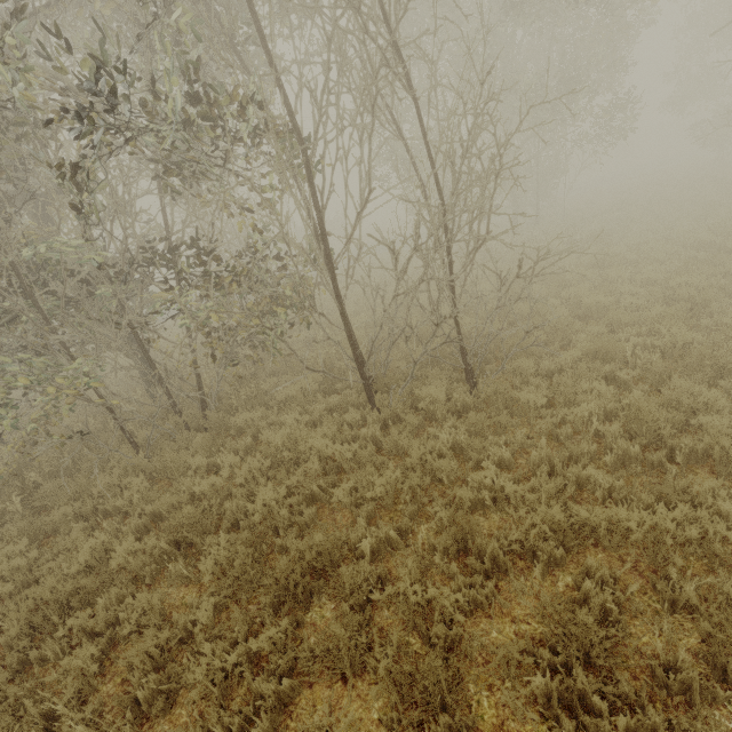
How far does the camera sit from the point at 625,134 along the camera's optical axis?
1717 centimetres

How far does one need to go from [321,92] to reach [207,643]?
274 inches

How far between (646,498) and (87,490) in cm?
851

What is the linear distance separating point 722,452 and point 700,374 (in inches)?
77.3

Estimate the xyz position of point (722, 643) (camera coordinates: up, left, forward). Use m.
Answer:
(-2.10, -2.70, 2.78)

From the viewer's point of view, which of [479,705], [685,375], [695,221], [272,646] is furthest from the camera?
[695,221]

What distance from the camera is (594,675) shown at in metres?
3.03

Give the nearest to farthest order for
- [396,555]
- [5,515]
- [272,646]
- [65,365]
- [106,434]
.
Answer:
[272,646]
[396,555]
[65,365]
[5,515]
[106,434]

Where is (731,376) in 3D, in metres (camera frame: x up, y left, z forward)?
(-0.16, -5.51, 5.52)

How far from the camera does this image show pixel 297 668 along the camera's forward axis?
11.8ft

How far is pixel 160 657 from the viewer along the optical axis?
3.91 meters

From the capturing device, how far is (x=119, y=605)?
14.8ft

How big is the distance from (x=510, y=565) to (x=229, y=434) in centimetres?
632

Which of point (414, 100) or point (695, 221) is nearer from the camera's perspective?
point (414, 100)

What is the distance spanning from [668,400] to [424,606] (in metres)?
4.57

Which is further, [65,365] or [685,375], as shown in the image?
[65,365]

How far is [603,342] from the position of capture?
6.55m

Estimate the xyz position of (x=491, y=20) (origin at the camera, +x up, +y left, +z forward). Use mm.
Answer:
(13301, -4815, 14070)

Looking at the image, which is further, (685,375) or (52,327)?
(52,327)

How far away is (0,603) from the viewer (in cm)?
526

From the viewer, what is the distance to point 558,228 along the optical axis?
1747 cm

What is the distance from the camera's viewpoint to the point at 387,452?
627 centimetres
